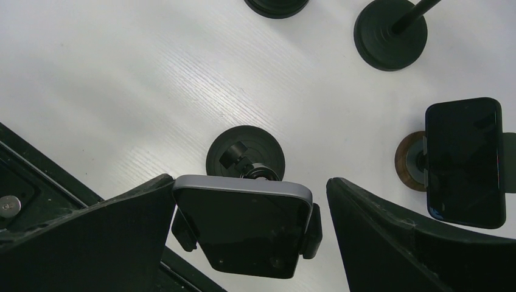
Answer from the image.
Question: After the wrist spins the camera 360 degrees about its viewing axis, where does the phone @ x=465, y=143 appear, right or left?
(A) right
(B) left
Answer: A

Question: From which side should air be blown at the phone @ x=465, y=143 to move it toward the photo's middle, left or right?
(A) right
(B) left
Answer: A

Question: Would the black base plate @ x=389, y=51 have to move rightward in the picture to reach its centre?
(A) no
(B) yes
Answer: A

